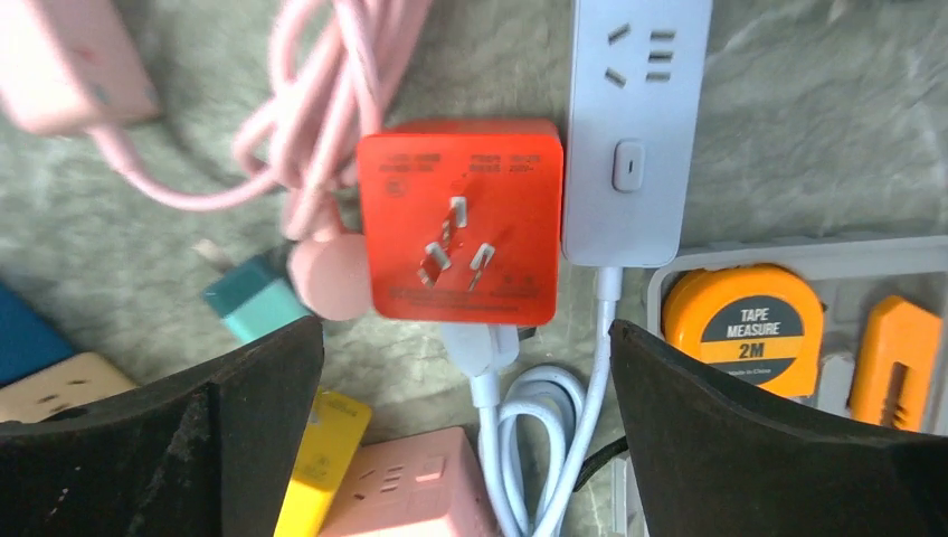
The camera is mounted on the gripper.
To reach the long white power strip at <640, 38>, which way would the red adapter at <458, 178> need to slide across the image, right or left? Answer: right
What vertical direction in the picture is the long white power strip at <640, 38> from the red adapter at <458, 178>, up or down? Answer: up
